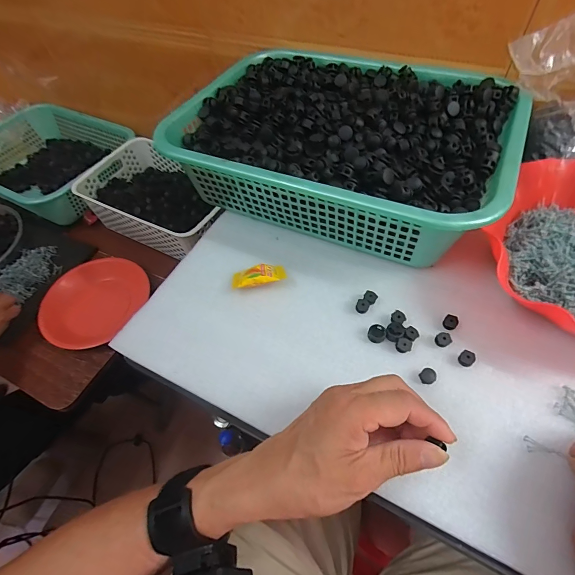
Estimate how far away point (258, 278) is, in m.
0.378
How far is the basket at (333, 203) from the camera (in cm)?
44.0
